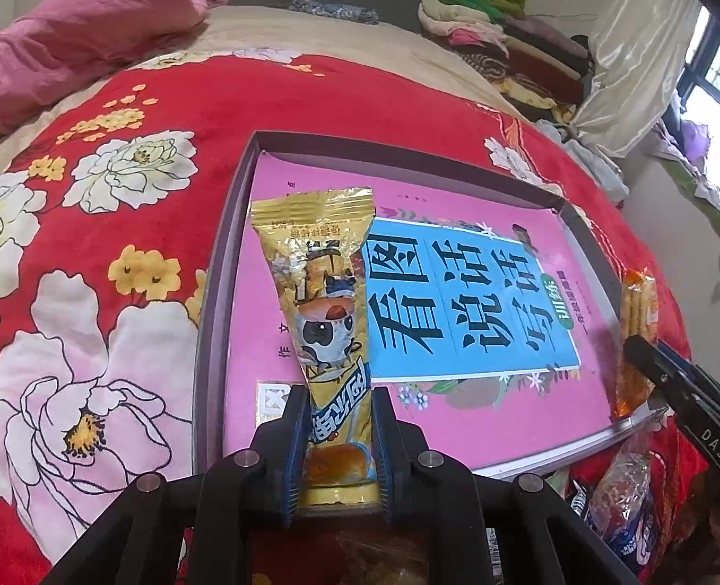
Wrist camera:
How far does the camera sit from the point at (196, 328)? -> 14.0 cm
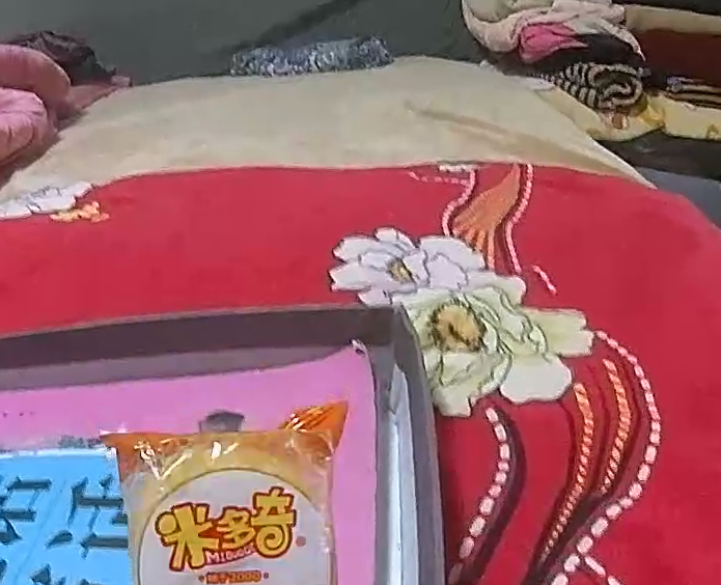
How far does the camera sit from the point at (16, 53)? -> 117.1 cm
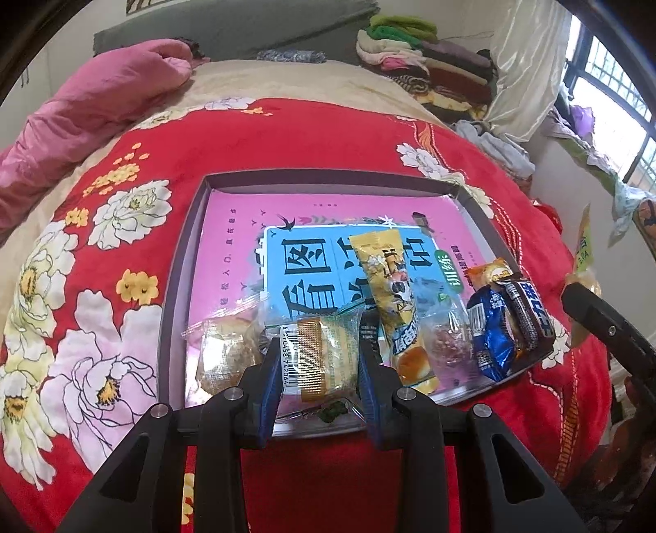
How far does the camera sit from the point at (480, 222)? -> 25.2 cm
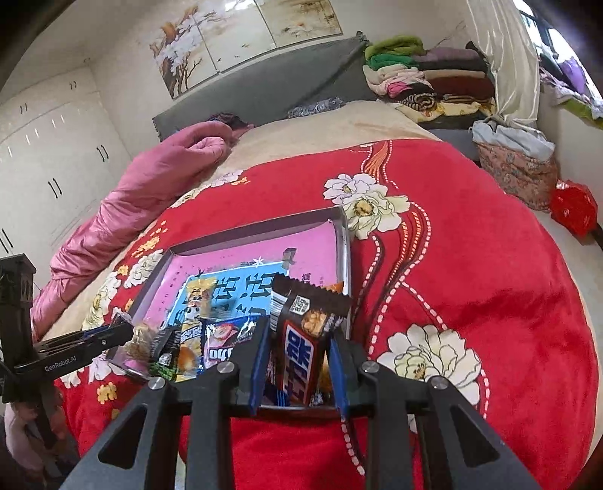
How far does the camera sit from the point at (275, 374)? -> 11.9 cm
